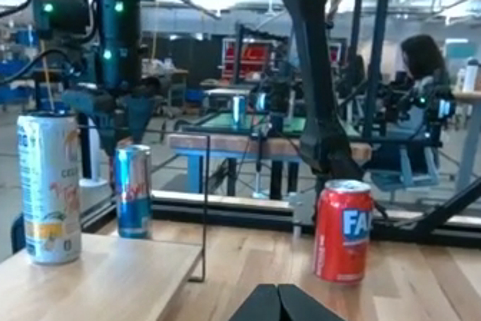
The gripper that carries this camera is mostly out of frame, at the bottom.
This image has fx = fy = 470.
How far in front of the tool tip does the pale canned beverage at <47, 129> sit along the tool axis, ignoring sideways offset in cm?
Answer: 35 centimeters.
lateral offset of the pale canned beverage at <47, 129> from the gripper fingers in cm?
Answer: 19 centimeters left.
